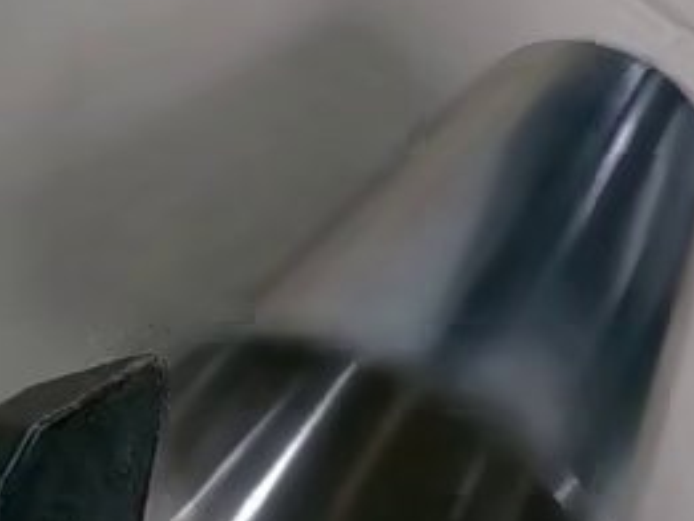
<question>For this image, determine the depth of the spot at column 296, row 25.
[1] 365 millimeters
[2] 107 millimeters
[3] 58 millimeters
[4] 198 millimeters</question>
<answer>4</answer>
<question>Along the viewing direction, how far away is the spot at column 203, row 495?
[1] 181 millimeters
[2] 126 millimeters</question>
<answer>2</answer>
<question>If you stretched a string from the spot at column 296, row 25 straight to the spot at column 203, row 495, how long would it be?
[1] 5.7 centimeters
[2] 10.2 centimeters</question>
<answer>2</answer>
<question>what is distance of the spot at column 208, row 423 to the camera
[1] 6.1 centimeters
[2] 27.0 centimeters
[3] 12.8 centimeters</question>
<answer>3</answer>
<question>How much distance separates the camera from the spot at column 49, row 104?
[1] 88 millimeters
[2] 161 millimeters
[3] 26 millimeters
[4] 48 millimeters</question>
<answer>2</answer>
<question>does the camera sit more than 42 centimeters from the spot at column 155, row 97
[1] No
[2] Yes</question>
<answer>1</answer>
